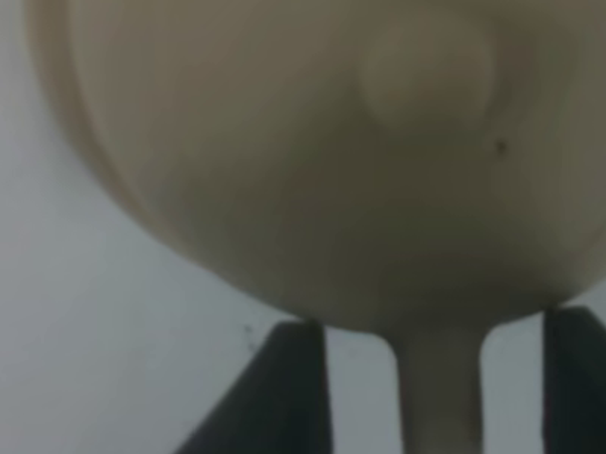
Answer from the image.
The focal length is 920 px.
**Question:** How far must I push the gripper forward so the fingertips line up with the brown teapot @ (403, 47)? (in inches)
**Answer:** In the pointing direction, the distance still to close between the jaws and the brown teapot @ (403, 47) is 1.1 in.

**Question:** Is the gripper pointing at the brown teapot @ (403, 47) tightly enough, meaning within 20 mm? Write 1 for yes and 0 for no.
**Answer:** 0

